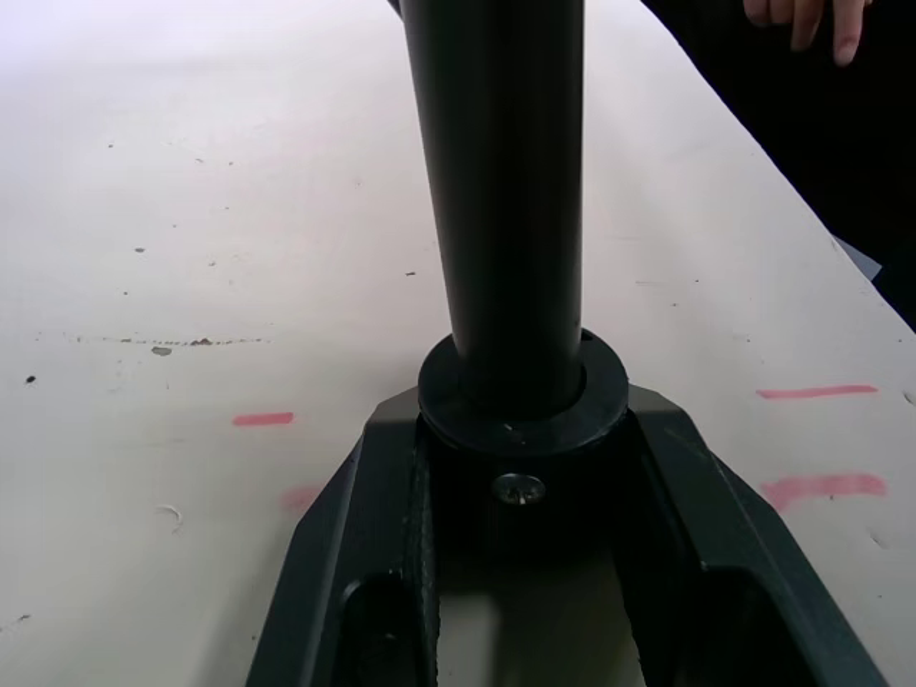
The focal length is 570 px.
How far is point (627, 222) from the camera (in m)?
0.153
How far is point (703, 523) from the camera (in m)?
0.061
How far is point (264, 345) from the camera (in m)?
0.124
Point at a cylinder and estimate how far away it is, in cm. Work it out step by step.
Location: (497, 196)
Edge pixels: (434, 209), (580, 209)
Size in pixels = 580 − 434 = 146 px
Real size ≈ 1.6 cm
Depth = focal length × real size ÷ size in pixels = 570 × 1.6 ÷ 146 = 6.2 cm
